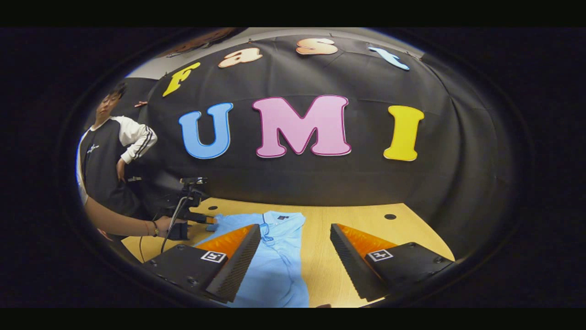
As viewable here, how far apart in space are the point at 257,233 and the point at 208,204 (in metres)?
0.76

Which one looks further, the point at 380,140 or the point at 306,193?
the point at 306,193

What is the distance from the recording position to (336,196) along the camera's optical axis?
2.004 feet

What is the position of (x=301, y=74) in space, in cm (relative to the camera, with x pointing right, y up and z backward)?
(3.1, 41.1, -35.7)

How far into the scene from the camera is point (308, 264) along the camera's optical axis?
0.987 ft

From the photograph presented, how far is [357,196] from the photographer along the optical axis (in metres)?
0.59

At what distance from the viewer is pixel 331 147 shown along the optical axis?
1.591 ft

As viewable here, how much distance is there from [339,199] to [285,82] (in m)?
0.60

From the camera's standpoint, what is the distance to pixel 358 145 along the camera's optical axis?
465mm

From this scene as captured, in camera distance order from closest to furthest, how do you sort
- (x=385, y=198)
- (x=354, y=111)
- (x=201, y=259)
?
(x=201, y=259) → (x=354, y=111) → (x=385, y=198)

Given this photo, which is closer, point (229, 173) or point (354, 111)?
point (354, 111)

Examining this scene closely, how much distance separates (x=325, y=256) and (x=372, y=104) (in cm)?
59.9

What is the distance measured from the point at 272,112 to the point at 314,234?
20.33 inches

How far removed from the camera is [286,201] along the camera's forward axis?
2.184ft

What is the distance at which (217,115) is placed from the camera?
17.89 inches

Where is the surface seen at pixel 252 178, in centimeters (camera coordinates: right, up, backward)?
(-18.9, -1.5, -61.9)

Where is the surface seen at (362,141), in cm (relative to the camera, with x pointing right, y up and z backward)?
(25.7, 14.6, -45.4)

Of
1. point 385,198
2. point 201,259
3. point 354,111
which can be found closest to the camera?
point 201,259

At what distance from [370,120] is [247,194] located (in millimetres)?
674

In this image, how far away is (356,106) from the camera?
15.22 inches

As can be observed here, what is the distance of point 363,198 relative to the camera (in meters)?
0.59

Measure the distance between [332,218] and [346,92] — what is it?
22.46 inches

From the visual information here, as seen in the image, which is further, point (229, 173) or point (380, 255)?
point (229, 173)
